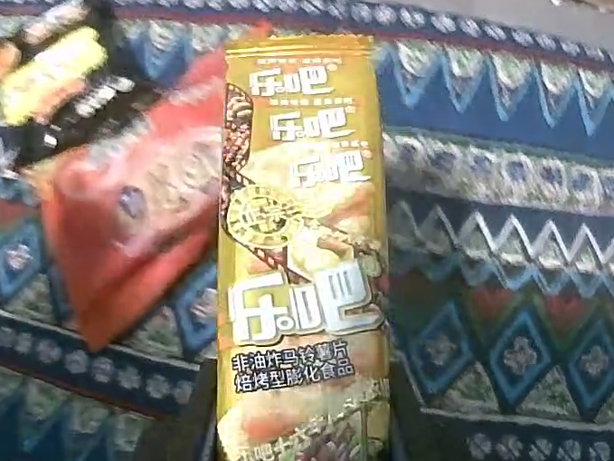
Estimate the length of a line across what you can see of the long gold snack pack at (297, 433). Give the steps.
Real span ~ 3.0 cm
Edge pixels: (218, 433), (387, 433)
Span in pixels = 387 - 218 = 169 px
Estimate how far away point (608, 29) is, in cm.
74.5
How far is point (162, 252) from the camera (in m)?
0.24
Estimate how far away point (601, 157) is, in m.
0.25
